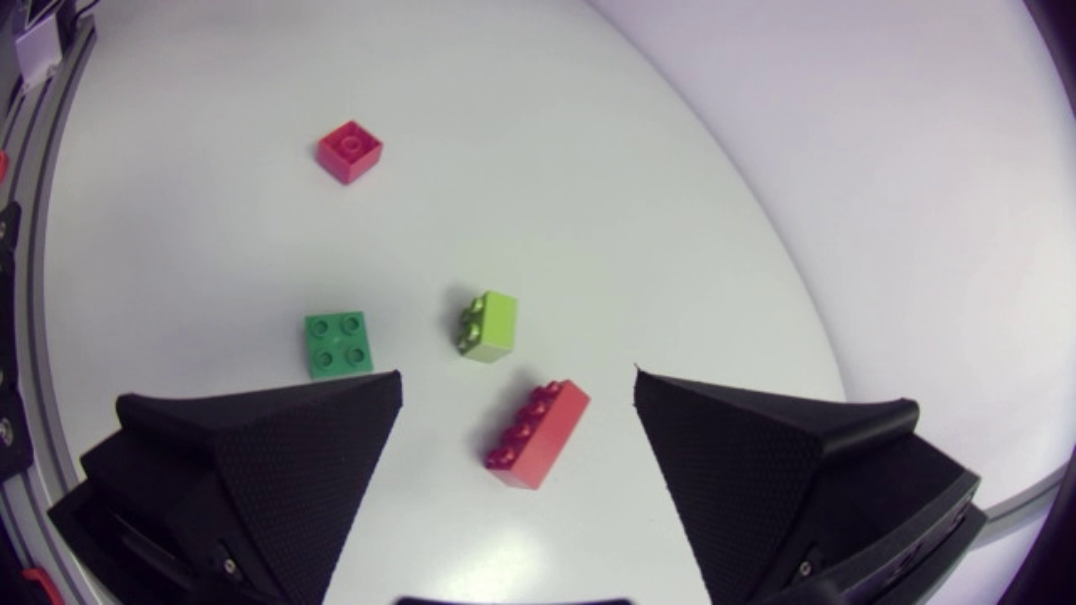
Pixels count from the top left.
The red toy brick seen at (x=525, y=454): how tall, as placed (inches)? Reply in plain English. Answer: As it sits, the red toy brick seen at (x=525, y=454) is 1.2 inches tall.
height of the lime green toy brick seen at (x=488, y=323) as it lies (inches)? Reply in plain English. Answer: The lime green toy brick seen at (x=488, y=323) rises 1.2 inches from the table.
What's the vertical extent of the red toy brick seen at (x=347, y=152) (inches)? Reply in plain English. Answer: The red toy brick seen at (x=347, y=152) rises 0.9 inches from the table.
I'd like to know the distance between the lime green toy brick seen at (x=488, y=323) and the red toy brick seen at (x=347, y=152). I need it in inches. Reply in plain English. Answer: The 3D distance between the lime green toy brick seen at (x=488, y=323) and the red toy brick seen at (x=347, y=152) comes to 5.5 inches.
